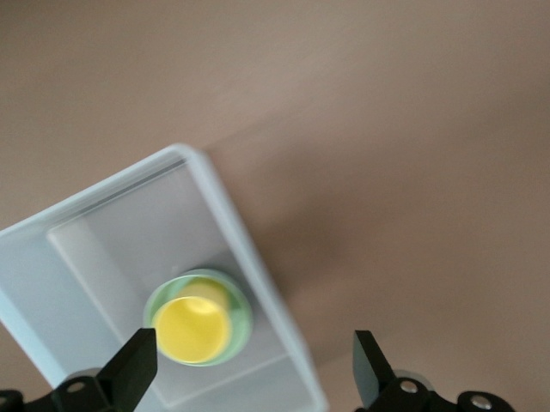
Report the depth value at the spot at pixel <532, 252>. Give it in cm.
I'd say 42.8 centimeters.

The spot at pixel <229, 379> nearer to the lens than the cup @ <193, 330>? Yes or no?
no

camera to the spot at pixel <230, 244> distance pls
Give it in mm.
That's 408 millimeters.

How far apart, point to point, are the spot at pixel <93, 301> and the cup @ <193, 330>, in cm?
About 17.2 centimeters.

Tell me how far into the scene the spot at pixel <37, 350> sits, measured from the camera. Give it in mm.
It's 362 millimeters away.

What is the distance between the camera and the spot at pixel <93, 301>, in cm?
Roughly 42.1 centimeters.

